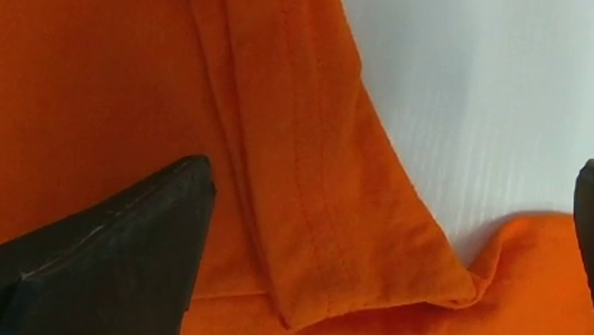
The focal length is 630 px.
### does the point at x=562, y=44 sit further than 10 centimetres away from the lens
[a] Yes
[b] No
a

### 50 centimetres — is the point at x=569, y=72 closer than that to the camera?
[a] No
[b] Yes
b

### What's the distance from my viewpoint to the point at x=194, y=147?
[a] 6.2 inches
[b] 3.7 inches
a

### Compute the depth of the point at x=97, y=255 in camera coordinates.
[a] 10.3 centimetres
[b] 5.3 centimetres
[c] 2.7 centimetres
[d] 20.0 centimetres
a

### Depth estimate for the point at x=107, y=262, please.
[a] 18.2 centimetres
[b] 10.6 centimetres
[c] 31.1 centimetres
b

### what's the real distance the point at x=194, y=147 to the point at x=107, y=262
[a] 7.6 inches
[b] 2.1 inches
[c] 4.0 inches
b

